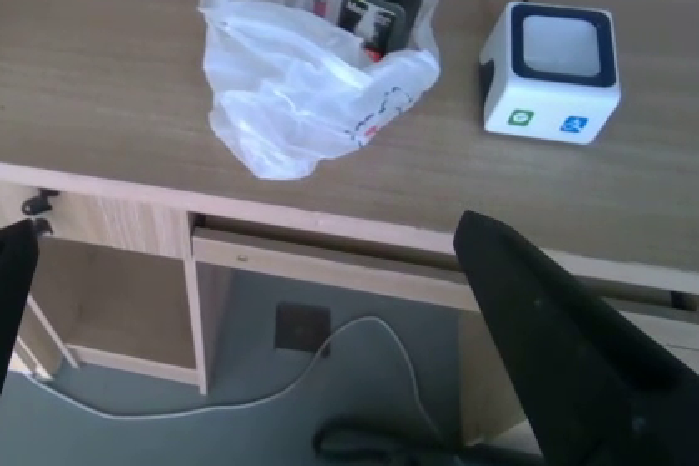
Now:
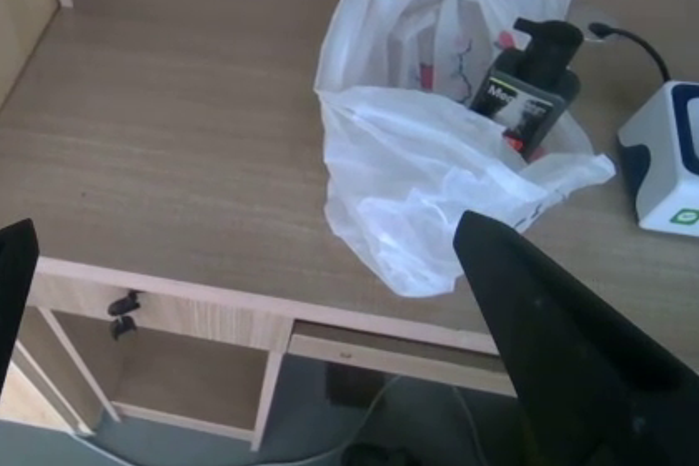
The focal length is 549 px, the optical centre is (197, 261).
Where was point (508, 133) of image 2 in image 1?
[366, 45]
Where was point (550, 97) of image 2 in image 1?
[392, 7]
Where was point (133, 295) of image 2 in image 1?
[45, 196]
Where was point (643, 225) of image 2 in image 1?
[487, 129]
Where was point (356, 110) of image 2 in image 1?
[228, 22]
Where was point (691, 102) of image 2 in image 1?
[527, 19]
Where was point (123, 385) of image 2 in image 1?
[77, 328]
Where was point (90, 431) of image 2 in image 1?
[49, 376]
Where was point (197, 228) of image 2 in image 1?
[98, 133]
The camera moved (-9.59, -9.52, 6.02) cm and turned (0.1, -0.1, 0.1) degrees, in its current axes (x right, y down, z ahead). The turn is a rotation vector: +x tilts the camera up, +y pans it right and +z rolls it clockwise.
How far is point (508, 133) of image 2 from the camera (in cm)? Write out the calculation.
Match in image 1: (366, 45)
Lens distortion: small
With the camera's turn undone = (366, 45) rotated by (-0.1, 0.1, -0.1) degrees = (367, 46)
Disparity in x = 367 - 508 = -141 px
Pixels from centre = 367 - 197 = 170 px
Depth = (focal length × move right - pixels from centre × move ahead) / disparity = (549 × (-9.59) - 170 × 6.02) / (-141) = (-5264.91 - 1023.4) / (-141) = -6288.31 / (-141) = 44.6 cm
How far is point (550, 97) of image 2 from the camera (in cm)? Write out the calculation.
Match in image 1: (392, 7)
Lens distortion: small
With the camera's turn undone = (392, 7) rotated by (-0.1, 0.1, -0.1) degrees = (392, 8)
Disparity in x = 392 - 550 = -158 px
Pixels from centre = 392 - 197 = 195 px
Depth = (focal length × move right - pixels from centre × move ahead) / disparity = (549 × (-9.59) - 195 × 6.02) / (-158) = (-5264.91 - 1173.9) / (-158) = -6438.81 / (-158) = 40.8 cm
